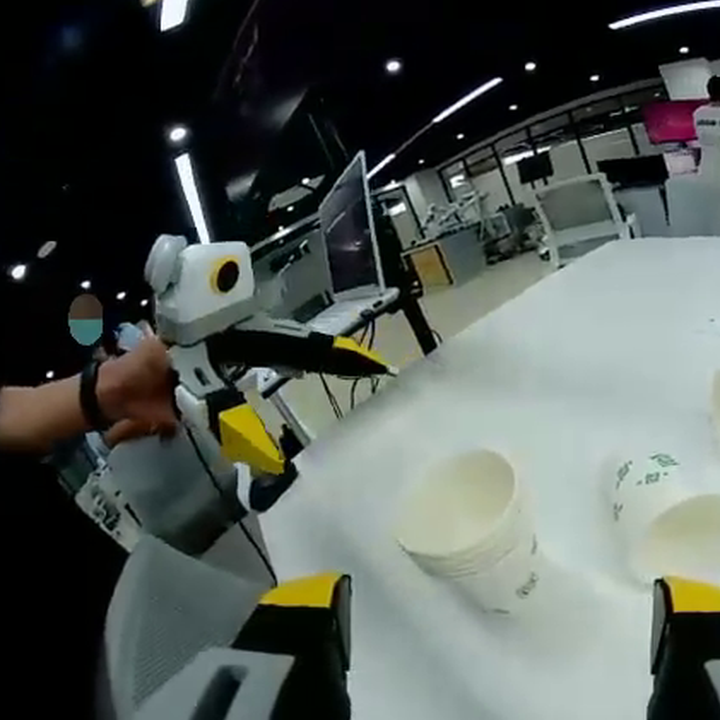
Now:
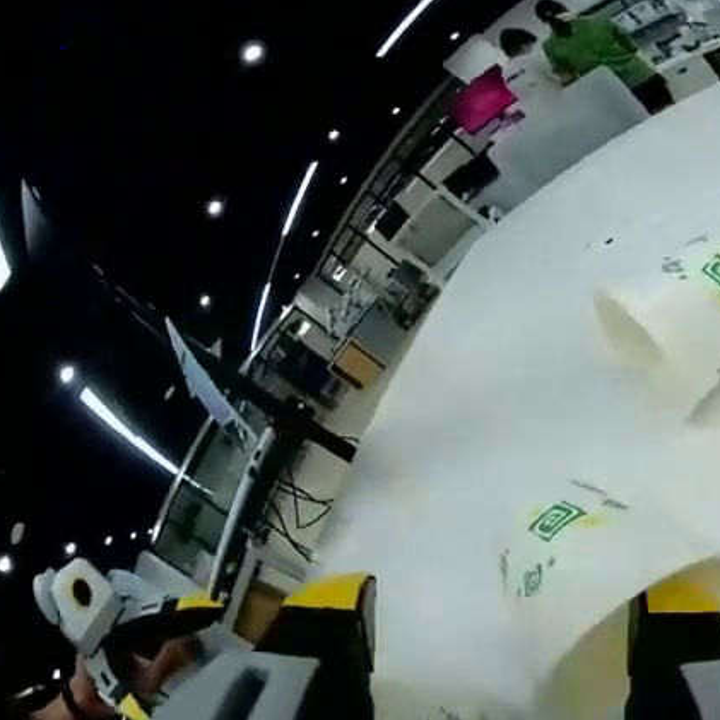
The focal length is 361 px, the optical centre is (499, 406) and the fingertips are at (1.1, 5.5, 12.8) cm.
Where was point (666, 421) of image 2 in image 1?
[710, 451]
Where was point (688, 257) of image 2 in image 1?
out of view
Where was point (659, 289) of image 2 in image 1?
out of view
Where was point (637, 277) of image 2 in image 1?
out of view
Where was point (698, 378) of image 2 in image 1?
out of view
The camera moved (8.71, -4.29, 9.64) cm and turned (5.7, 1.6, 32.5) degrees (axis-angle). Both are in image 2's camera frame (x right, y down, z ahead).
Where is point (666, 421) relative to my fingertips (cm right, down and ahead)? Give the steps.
Same point in image 1: (710, 451)
Lens distortion: too large to triangulate
Depth ≈ 17.3 cm
Right of the camera ≈ 8.6 cm
Down from the camera ≈ 0.8 cm
Offset = (right, down, depth) - fingertips = (8.6, 0.8, 17.3) - (1.1, 5.5, 12.8) = (7.5, -4.7, 4.5) cm
Would the fingertips close on that exact spot? no
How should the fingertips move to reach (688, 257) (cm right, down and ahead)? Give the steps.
Same point in image 1: out of view, so can't triangulate
Depth ≈ 13.6 cm
Right of the camera ≈ 8.5 cm
Down from the camera ≈ -6.7 cm
Offset = (right, down, depth) - fingertips = (8.5, -6.7, 13.6) - (1.1, 5.5, 12.8) = (7.4, -12.2, 0.8) cm
Would the fingertips close on that exact spot? no
